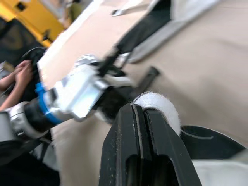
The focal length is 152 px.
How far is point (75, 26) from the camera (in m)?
0.685
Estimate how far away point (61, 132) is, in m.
0.323
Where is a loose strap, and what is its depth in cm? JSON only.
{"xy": [161, 106], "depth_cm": 9.1}
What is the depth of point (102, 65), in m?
0.154
